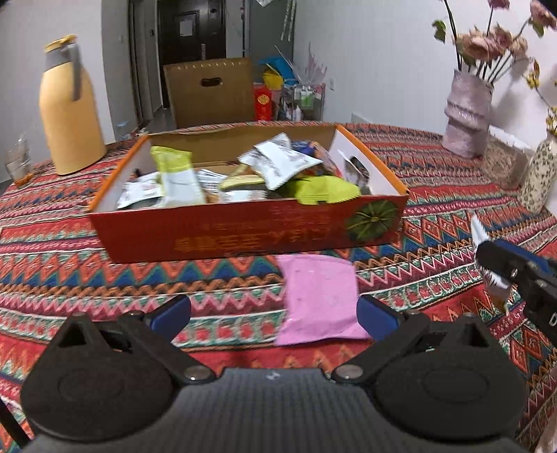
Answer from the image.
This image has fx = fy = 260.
### Distance, the pink packet at (318, 299) to pixel (240, 223), in cm?
~9.5cm

### Work out how far the pink packet at (318, 299) is from the camera's viewpoint. Report lengths in cm.
~20.4cm

### From the camera, how far is pixel (210, 330), in cm?
~20.0cm

### What depth does the camera see pixel (382, 437) at, in cm?
~3.6cm

### From the camera, how far is pixel (392, 147), in cm?
~54.4cm

